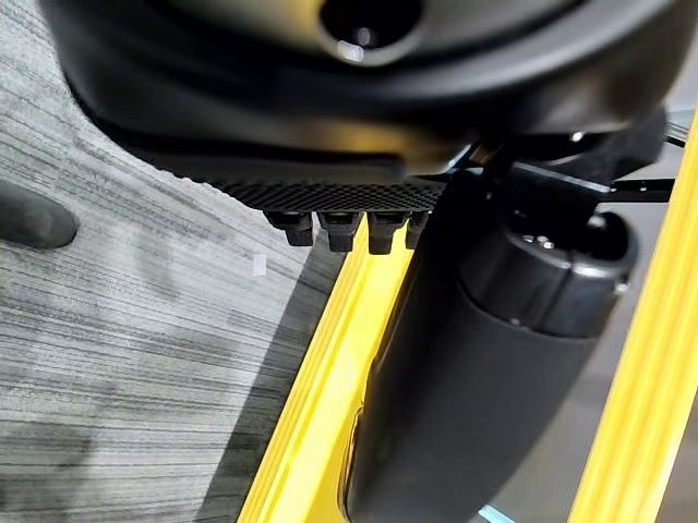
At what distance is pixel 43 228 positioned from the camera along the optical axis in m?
0.418

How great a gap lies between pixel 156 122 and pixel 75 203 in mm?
539

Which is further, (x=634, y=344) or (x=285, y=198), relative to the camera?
(x=634, y=344)

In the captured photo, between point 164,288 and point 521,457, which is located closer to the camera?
point 521,457

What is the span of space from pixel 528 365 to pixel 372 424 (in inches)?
1.43

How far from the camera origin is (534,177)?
55 millimetres

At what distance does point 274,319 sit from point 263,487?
0.961ft

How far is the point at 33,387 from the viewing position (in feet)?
1.476

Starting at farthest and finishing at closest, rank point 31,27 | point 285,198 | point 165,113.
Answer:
point 31,27 > point 285,198 > point 165,113

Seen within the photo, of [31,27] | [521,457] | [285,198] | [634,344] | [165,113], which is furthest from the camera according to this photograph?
[31,27]

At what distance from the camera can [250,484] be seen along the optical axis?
717 mm

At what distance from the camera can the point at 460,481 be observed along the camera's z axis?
7.5cm

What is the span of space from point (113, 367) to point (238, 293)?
0.214 m

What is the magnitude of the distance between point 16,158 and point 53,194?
5.4cm

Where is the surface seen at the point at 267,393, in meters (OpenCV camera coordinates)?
(-0.206, 0.249, 0.704)

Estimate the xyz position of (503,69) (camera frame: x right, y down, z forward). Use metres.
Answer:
(0.018, -0.027, 0.042)

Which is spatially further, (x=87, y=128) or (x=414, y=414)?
(x=87, y=128)

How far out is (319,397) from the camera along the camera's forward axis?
51.2cm

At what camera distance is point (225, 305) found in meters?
0.606

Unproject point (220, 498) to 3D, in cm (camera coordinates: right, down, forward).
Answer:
(-29.2, 45.0, 67.4)

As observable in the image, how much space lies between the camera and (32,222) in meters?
0.408

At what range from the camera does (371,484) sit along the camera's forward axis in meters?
0.078

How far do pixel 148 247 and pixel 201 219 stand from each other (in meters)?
0.089
